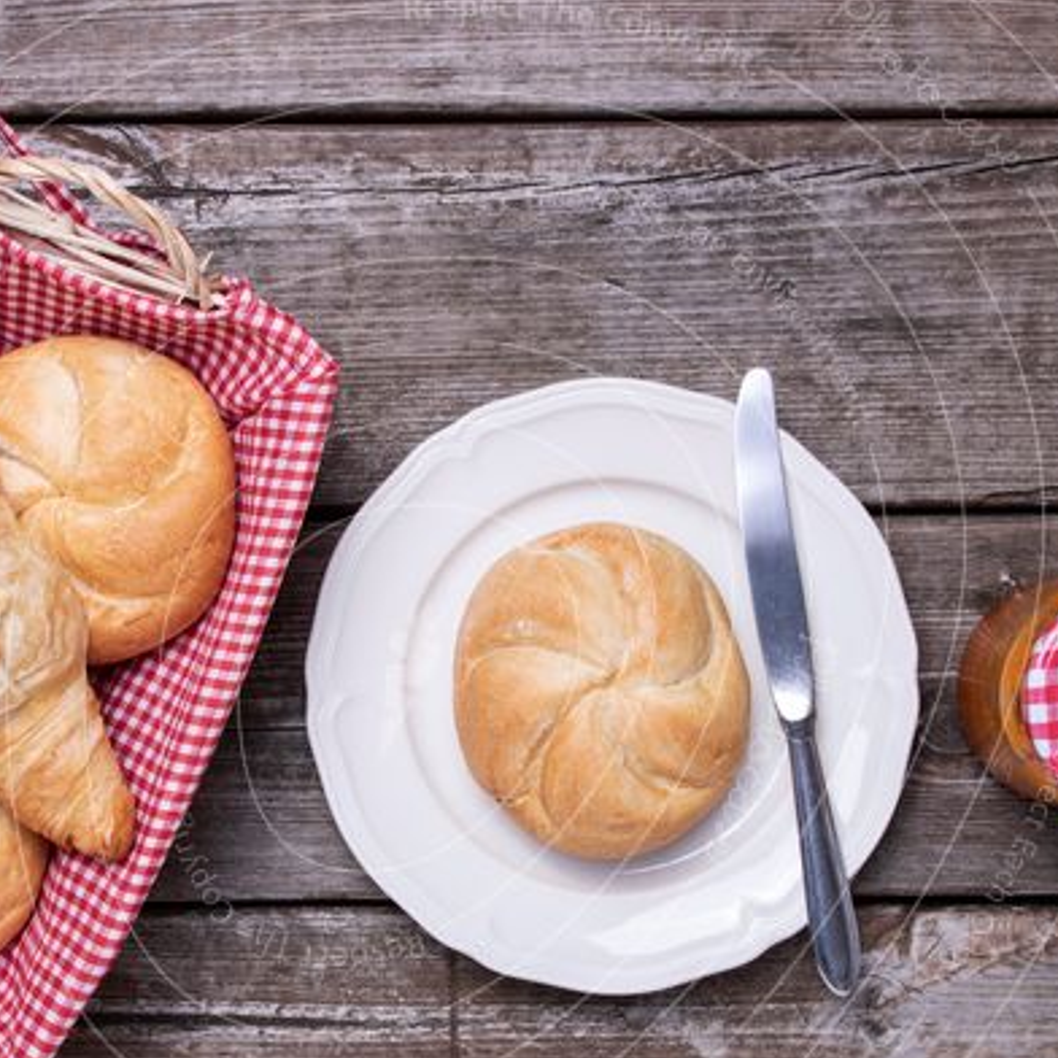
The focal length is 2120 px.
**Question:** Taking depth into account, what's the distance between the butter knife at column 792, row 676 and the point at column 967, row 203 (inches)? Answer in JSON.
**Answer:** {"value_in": 7.2}

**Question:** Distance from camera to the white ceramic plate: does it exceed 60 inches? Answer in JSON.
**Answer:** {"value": false}

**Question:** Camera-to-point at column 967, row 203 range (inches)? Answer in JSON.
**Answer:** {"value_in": 29.2}

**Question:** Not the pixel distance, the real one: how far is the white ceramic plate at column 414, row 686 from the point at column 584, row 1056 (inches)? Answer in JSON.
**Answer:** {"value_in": 5.7}

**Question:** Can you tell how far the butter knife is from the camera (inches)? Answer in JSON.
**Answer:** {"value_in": 27.9}

